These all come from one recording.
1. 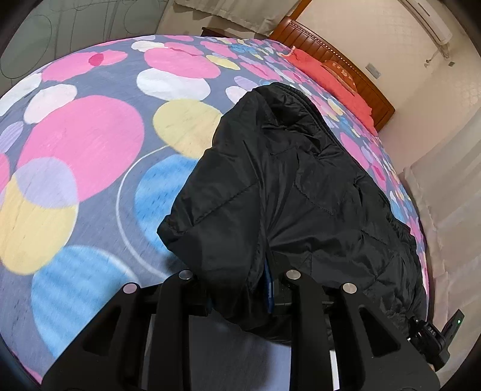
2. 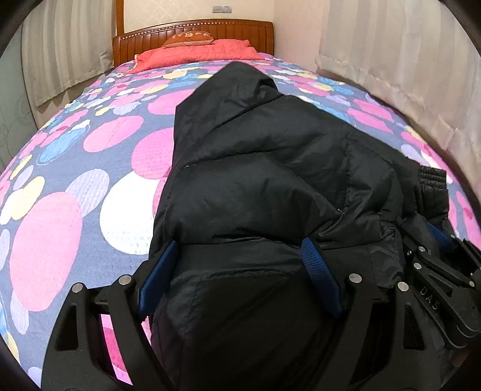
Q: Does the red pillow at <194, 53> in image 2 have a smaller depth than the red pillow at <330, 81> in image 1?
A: yes
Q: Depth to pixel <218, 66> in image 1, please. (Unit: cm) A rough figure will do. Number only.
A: 35
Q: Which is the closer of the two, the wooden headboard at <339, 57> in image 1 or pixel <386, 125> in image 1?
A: wooden headboard at <339, 57> in image 1
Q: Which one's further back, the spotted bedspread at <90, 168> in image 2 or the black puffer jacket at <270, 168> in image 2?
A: spotted bedspread
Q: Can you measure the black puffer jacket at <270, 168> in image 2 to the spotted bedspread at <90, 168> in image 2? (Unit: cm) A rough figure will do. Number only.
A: 26
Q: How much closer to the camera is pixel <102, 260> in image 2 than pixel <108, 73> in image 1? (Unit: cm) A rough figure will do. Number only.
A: 6
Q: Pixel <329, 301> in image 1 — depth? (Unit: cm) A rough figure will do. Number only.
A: 6
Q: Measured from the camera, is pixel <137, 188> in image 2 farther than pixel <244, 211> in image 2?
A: yes
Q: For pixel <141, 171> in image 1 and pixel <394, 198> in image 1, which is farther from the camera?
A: pixel <394, 198> in image 1
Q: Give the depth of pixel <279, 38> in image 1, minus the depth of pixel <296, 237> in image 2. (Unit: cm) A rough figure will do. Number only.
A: 113
